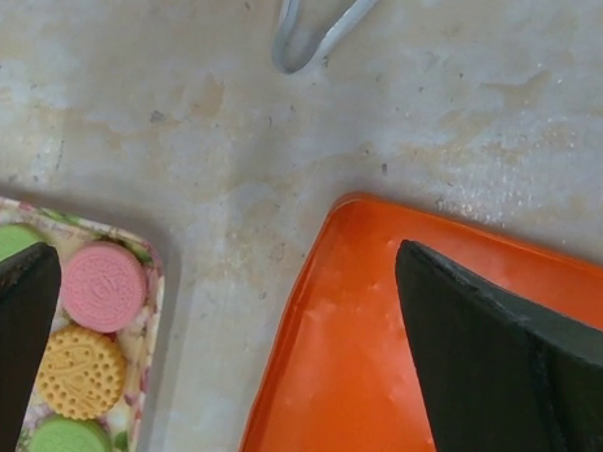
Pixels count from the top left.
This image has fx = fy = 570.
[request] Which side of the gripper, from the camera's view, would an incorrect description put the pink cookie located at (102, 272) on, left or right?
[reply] Right
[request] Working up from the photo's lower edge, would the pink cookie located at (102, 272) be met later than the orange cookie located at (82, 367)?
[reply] Yes
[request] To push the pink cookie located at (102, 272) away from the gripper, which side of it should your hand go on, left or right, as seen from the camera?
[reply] Right
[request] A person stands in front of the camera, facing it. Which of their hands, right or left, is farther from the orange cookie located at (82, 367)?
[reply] Left
